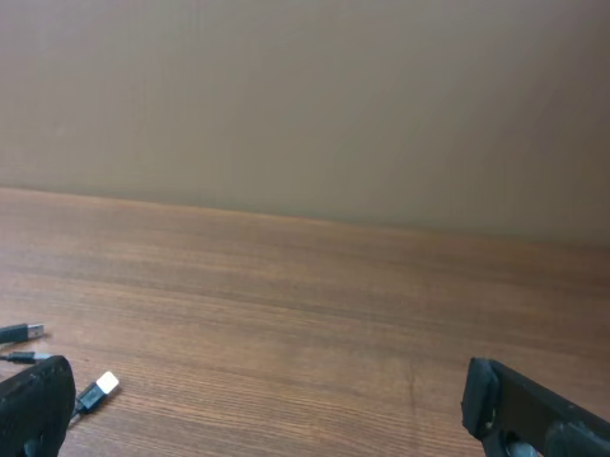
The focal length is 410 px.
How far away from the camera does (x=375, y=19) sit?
0.532 m

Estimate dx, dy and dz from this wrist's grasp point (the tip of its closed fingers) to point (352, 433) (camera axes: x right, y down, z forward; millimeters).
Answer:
(41, 114, 206)

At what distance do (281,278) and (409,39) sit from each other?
0.348m

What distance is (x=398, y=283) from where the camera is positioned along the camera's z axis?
1.604 ft

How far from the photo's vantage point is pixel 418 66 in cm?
55.2

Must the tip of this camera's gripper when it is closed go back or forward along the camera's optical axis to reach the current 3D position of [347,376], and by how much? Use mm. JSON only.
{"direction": "forward", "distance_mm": 255}

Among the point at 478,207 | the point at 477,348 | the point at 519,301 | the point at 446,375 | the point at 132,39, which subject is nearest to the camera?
the point at 446,375

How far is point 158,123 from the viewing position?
61.1 centimetres

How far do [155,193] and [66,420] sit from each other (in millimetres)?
609

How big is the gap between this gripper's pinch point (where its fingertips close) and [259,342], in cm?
29.3

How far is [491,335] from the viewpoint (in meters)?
0.415

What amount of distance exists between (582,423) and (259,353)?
31.9 centimetres

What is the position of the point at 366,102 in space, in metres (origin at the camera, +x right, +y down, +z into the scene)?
(0.084, -0.175, 0.576)

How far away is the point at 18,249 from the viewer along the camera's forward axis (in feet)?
1.599

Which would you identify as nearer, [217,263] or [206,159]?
[217,263]

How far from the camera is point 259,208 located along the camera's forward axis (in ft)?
2.148

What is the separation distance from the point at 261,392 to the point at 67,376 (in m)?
0.256

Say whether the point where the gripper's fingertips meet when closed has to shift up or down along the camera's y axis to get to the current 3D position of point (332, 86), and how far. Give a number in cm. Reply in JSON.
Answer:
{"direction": "up", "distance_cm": 23.0}

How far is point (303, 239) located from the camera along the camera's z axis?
57.3 cm

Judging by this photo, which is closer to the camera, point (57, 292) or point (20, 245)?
point (57, 292)

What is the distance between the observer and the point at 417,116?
578 millimetres

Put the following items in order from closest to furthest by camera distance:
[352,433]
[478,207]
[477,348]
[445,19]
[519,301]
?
[352,433], [477,348], [519,301], [445,19], [478,207]

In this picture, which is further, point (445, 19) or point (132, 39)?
point (132, 39)

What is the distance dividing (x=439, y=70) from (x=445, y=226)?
22.6cm

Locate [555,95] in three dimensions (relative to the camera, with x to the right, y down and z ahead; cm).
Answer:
(32.4, -17.2, 55.3)

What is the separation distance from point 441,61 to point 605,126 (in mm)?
231

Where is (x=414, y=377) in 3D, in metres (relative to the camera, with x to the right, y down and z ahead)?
(0.092, 0.126, 0.356)
